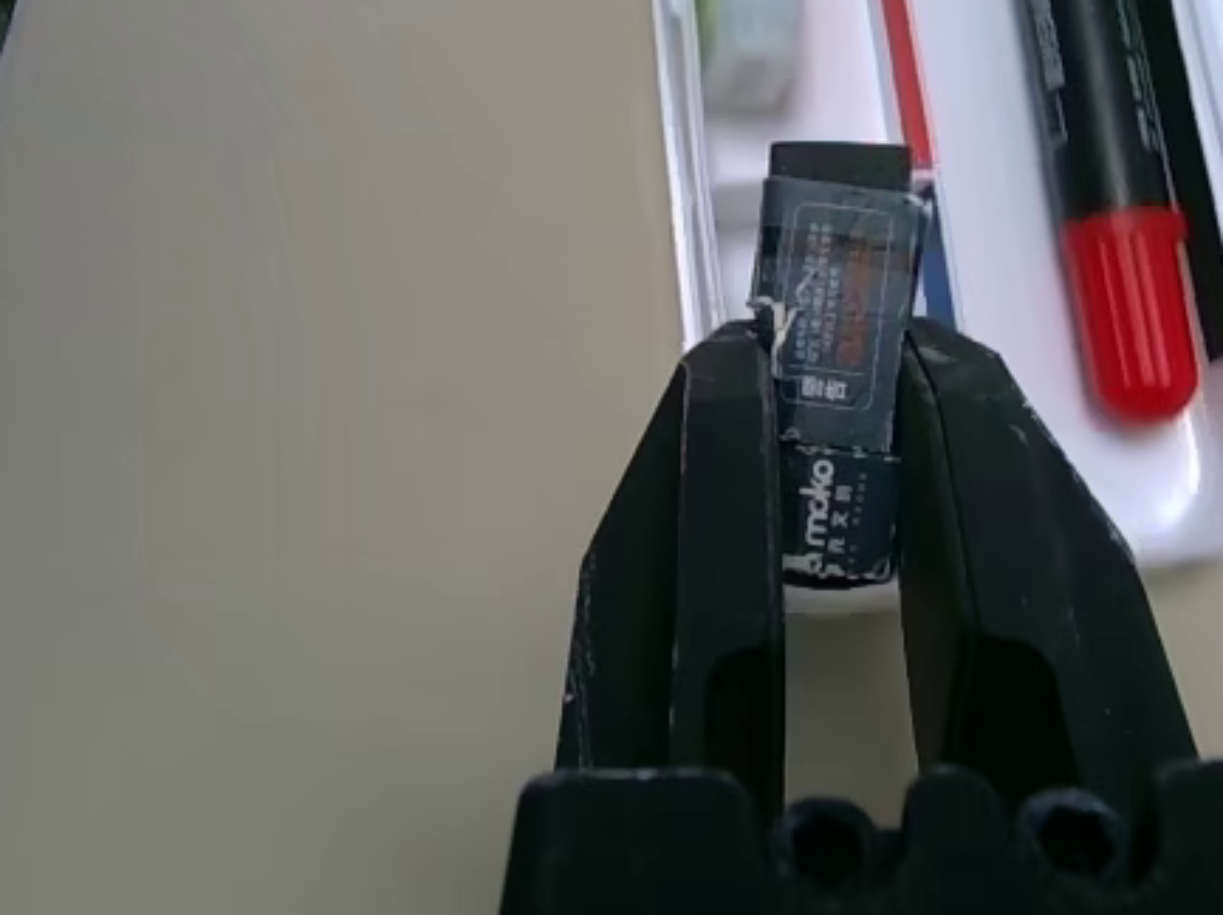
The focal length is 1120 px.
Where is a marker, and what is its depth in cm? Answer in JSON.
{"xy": [1102, 125], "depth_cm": 18.0}
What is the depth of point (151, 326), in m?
0.159
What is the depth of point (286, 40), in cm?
17.5
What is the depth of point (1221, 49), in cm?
18.3
